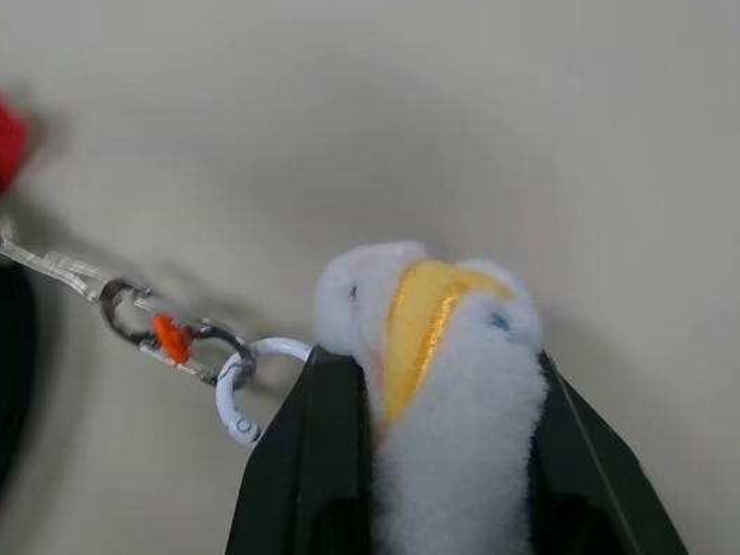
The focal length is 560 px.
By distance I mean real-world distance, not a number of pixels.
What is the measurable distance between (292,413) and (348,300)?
0.02m

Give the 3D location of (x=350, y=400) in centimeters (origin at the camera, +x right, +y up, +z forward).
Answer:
(-0.2, -1.5, 6.8)

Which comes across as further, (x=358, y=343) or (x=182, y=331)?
(x=182, y=331)

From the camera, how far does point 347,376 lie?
2.86 inches

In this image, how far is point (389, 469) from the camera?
64mm

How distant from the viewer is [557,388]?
0.07 metres

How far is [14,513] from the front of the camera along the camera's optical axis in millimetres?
108

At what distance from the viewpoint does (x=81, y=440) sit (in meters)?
0.11

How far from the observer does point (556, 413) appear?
0.07 metres

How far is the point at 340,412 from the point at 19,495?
8.5cm

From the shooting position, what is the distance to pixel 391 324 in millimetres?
73

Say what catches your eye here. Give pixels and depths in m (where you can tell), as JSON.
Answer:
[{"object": "small white-yellow plush charm", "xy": [450, 424], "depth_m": 0.064}, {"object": "short chain", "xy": [131, 317]}]

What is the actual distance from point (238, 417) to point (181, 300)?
1.43 inches

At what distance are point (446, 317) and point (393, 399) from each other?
0.48 inches

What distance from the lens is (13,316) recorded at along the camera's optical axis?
0.380ft

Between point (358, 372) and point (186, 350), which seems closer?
point (358, 372)

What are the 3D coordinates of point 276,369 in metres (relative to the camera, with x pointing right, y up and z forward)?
(-0.019, -0.020, 0.116)
